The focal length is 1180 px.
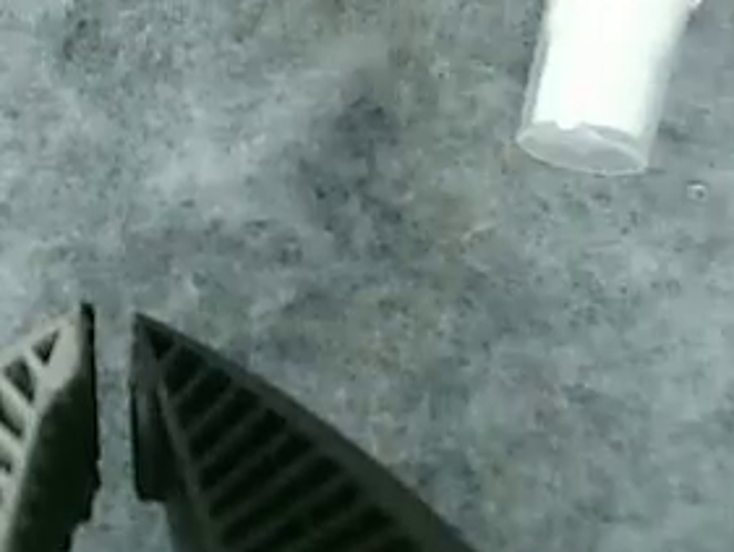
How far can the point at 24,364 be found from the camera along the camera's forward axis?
0.400ft

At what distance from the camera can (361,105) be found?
156 millimetres

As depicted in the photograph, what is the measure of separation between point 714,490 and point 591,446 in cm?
1.6

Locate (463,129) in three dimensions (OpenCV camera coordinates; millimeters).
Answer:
(13, -20, 159)

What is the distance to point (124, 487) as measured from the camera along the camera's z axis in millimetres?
140

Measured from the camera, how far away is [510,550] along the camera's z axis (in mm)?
151

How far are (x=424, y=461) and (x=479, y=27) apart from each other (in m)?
0.058

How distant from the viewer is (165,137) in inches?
5.95

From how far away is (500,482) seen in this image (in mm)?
152

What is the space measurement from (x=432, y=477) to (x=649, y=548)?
0.028m

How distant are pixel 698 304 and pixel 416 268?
0.037 metres

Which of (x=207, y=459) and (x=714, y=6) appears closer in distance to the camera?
(x=207, y=459)

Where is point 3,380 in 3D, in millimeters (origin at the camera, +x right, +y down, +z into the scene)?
(-37, 11, 117)

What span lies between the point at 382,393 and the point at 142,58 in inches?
2.11

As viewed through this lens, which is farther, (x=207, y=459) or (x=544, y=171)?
(x=544, y=171)

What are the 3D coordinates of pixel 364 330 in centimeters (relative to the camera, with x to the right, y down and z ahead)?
(0.0, 0.7, 15.2)

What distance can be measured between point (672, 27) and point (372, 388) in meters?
0.059

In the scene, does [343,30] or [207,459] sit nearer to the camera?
[207,459]

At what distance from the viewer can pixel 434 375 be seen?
153 millimetres

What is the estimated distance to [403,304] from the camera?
0.154m

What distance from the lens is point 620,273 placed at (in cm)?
15.9
